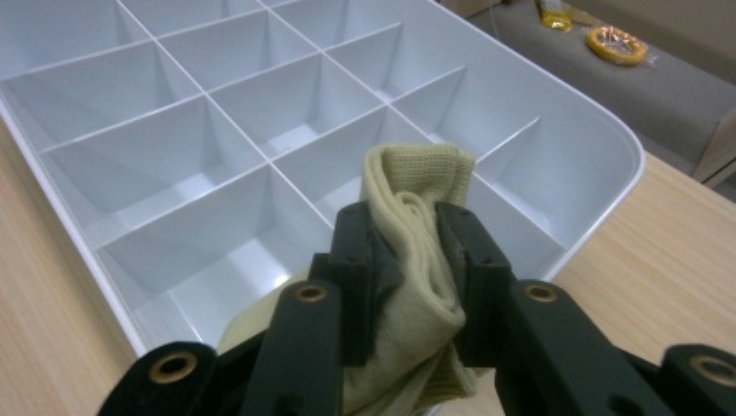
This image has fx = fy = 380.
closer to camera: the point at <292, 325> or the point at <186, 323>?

the point at <292, 325>

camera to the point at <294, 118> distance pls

261mm

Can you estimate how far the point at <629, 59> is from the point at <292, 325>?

1805mm

